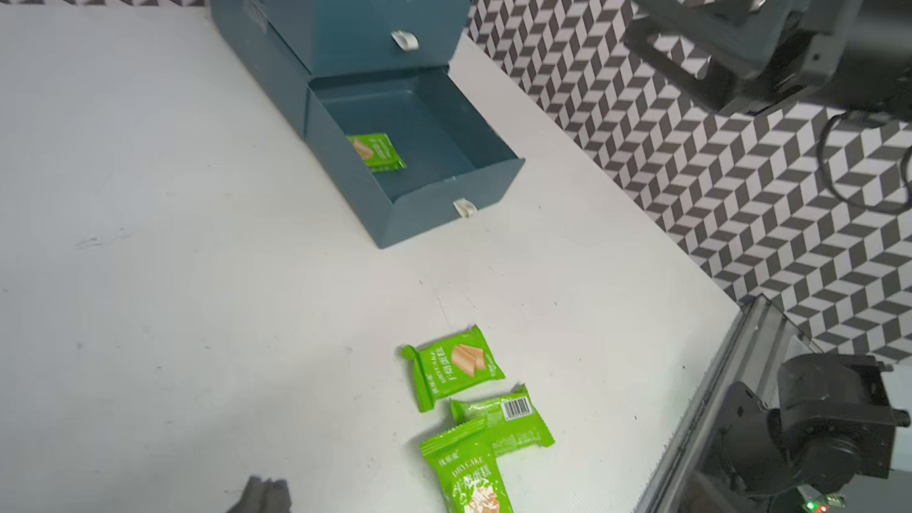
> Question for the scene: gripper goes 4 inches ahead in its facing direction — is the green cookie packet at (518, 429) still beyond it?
yes
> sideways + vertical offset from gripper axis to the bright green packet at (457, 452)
left 0.2 inches, down 6.9 inches
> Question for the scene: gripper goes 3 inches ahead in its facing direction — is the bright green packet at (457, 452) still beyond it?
yes
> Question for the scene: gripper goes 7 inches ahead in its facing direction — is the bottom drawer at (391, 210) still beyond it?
yes
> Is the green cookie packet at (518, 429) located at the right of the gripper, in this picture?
yes
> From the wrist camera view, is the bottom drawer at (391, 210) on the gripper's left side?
yes
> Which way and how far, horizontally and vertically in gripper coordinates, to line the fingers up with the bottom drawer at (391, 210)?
left 2.6 inches, down 2.1 inches
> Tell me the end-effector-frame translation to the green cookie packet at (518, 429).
right 1.8 inches, down 7.6 inches, forward 7.3 inches
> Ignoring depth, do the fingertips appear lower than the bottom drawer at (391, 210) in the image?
yes
